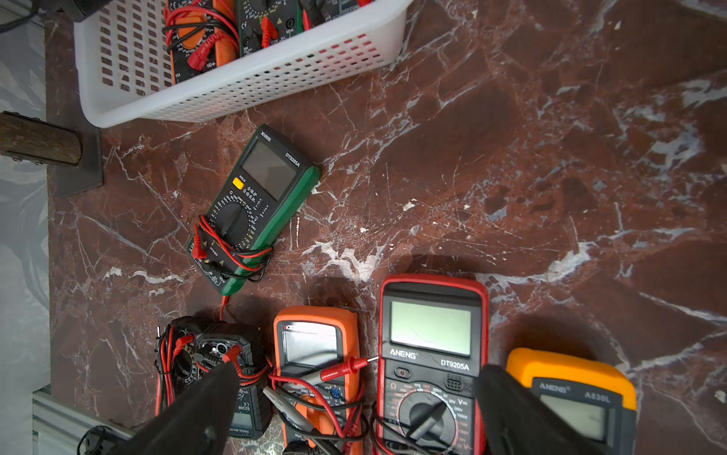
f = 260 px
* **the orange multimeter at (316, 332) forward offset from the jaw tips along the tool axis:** 10.7 cm
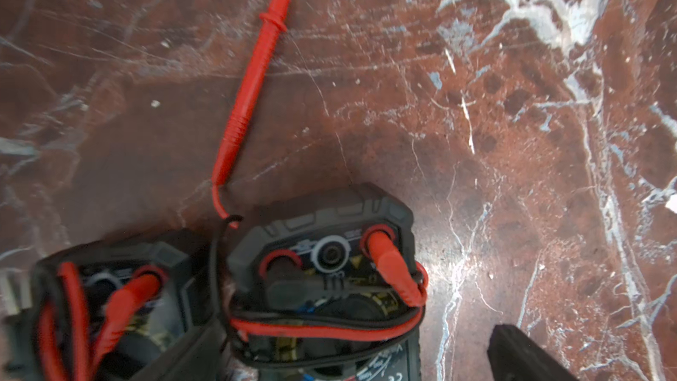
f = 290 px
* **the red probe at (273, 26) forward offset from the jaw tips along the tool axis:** 8.0 cm
